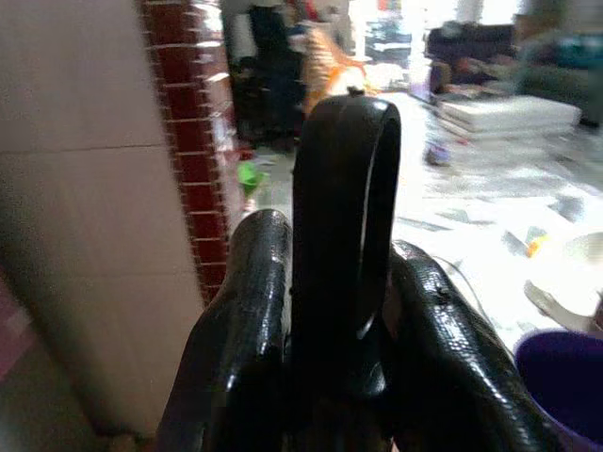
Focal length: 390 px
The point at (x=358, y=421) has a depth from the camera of 63 mm.
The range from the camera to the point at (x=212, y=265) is 660 mm.
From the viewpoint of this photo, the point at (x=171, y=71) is 517 mm away.
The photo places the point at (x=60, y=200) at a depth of 620 mm.
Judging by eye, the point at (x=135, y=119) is 550 mm from the camera.
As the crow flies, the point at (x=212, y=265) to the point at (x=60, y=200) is 262 mm.
